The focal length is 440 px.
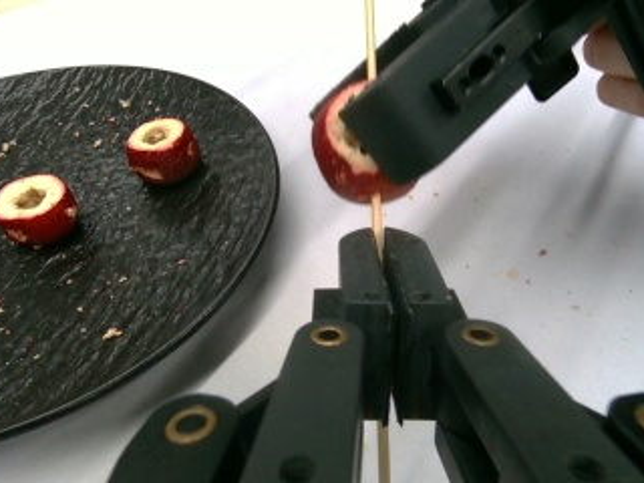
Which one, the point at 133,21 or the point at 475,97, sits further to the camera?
the point at 133,21

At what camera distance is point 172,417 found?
2.31 inches

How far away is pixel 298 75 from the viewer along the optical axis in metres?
0.291

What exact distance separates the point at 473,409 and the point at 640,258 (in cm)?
17.9

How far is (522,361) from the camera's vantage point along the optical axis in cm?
6.3

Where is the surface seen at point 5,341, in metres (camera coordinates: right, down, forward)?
(-0.109, 0.034, 0.152)

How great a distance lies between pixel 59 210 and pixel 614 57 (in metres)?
0.208

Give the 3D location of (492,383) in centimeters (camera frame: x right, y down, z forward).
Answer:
(2.3, 1.9, 5.9)

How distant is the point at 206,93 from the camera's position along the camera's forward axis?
23.6cm

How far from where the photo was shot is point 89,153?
221 millimetres

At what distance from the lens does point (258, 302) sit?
17.7 cm

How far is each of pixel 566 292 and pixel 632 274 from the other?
0.034m

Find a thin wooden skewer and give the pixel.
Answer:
[371,33]

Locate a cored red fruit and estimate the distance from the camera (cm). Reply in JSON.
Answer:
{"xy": [345, 164], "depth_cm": 9.5}

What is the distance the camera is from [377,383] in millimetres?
79

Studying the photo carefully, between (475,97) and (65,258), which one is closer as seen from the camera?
(475,97)

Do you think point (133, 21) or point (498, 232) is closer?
point (498, 232)

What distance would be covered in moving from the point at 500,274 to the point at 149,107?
198mm

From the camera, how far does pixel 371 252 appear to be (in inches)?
3.82
